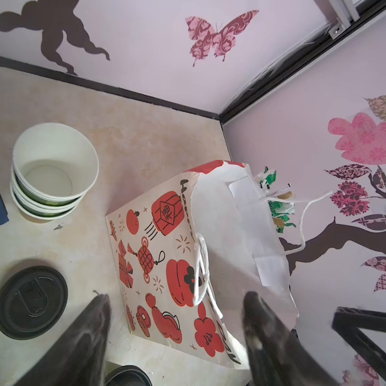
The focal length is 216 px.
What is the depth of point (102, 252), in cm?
40.7
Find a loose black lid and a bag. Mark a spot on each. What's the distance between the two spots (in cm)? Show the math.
Loose black lid: pixel (31, 302), depth ≈ 30.2 cm
Bag: pixel (163, 267), depth ≈ 29.2 cm
Offset in the image plane ≈ 19.2 cm
Depth offset = 30.2 − 29.2 = 1.0 cm
Total distance = √(offset in the image plane² + depth offset²) = √(19.2² + 1.0²) = 19.2 cm
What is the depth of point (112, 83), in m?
0.57
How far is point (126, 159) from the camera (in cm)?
50.3
